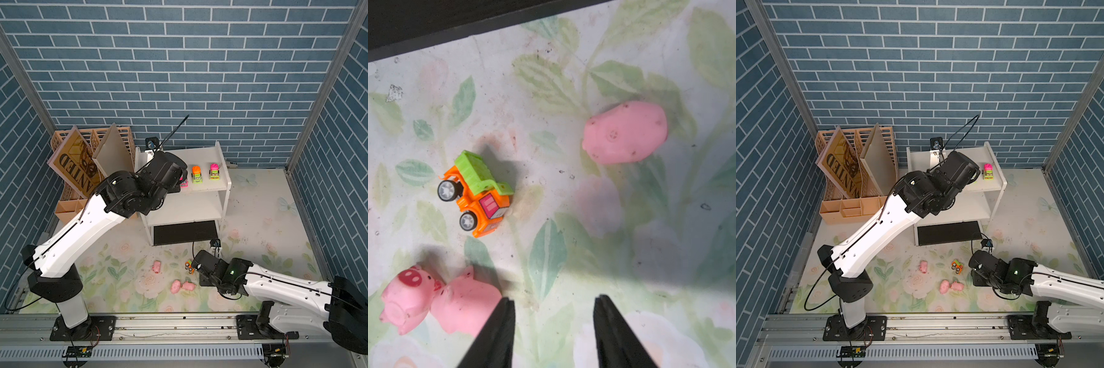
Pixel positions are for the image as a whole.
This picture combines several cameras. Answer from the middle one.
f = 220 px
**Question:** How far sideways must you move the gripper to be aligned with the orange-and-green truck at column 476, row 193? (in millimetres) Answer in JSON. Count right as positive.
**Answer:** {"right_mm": -46}

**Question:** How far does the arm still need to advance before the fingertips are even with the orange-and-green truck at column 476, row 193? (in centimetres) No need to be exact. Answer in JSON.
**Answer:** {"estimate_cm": 6}

